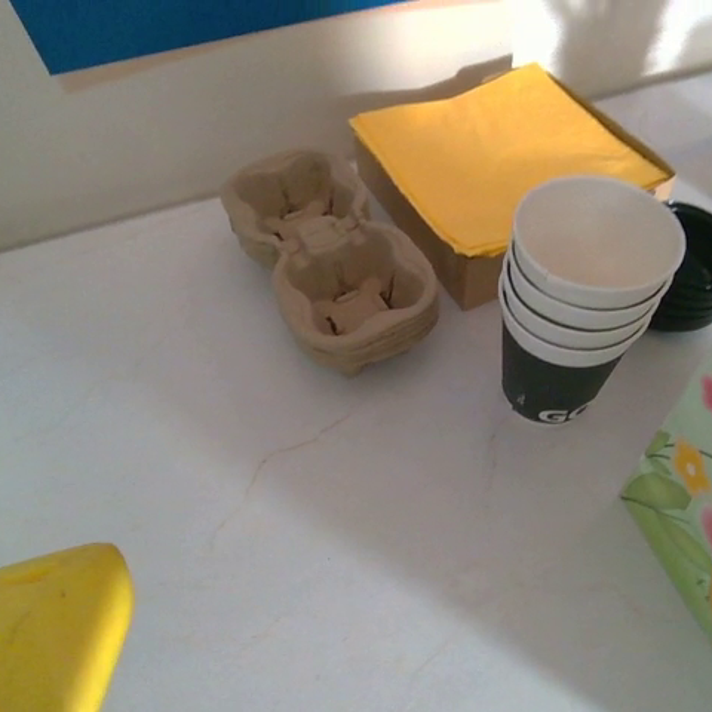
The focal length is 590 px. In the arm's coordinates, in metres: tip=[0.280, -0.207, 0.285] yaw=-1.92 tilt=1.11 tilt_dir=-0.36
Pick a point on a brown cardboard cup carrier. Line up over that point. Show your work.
Brown cardboard cup carrier: pixel (353, 282)
Spot straight below the gripper: below the image
Offset right in the image ≈ -0.045 m
Offset up in the image ≈ 0.289 m
Image right, in the arm's axes = (cos(yaw), sin(yaw)) = (cos(-1.92), sin(-1.92)) = (-0.342, -0.940)
Image up, in the arm's axes = (-sin(yaw), cos(yaw)) = (0.940, -0.342)
Move = offset right · image right + offset up · image up = -0.045 · (-0.342, -0.940) + 0.289 · (0.940, -0.342) = (0.287, -0.057) m
Goal = tip + move = (0.280, -0.207) + (0.287, -0.057) = (0.567, -0.264) m
Distance to move = √(0.287² + (-0.057)²) = 0.293 m
Already lined up (within 0.02 m)? 0.293 ≥ 0.02, so no
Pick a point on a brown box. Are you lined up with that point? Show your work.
Brown box: pixel (469, 278)
Spot straight below the gripper: below the image
Offset right in the image ≈ 0.043 m
Offset up in the image ≈ 0.289 m
Image right, in the arm's axes = (cos(yaw), sin(yaw)) = (cos(-1.92), sin(-1.92)) = (-0.342, -0.940)
Image up, in the arm's axes = (-sin(yaw), cos(yaw)) = (0.940, -0.342)
Move = offset right · image right + offset up · image up = 0.043 · (-0.342, -0.940) + 0.289 · (0.940, -0.342) = (0.257, -0.139) m
Goal = tip + move = (0.280, -0.207) + (0.257, -0.139) = (0.537, -0.346) m
Distance to move = √(0.257² + (-0.139)²) = 0.292 m
Lined up (within 0.02 m)? 0.292 ≥ 0.02, so no
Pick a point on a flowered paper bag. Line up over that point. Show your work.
Flowered paper bag: pixel (696, 496)
Spot straight below the gripper: below the image
Offset right in the image ≈ 0.142 m
Offset up in the image ≈ 0.093 m
Image right, in the arm's axes = (cos(yaw), sin(yaw)) = (cos(-1.92), sin(-1.92)) = (-0.342, -0.940)
Image up, in the arm's axes = (-sin(yaw), cos(yaw)) = (0.940, -0.342)
Move = offset right · image right + offset up · image up = 0.142 · (-0.342, -0.940) + 0.093 · (0.940, -0.342) = (0.039, -0.165) m
Goal = tip + move = (0.280, -0.207) + (0.039, -0.165) = (0.319, -0.372) m
Distance to move = √(0.039² + (-0.165)²) = 0.170 m
Already lined up (within 0.02 m)? 0.170 ≥ 0.02, so no
